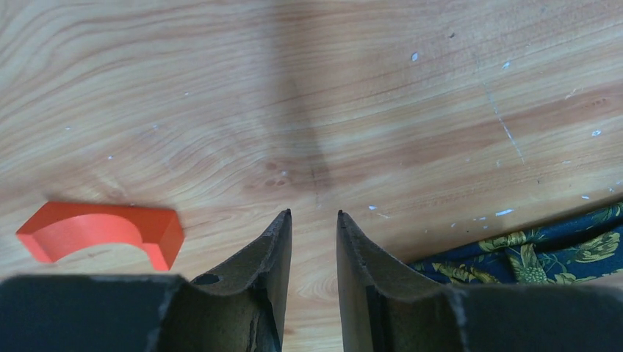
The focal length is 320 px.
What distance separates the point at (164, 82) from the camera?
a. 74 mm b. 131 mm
b
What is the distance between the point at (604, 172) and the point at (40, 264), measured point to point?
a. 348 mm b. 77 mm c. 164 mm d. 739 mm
a
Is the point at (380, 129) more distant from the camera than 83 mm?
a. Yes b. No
a
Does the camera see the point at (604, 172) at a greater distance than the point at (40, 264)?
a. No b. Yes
a
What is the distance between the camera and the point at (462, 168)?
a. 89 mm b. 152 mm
b
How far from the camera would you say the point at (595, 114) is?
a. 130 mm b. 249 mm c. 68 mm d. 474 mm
a
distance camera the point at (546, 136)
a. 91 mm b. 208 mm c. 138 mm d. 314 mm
c
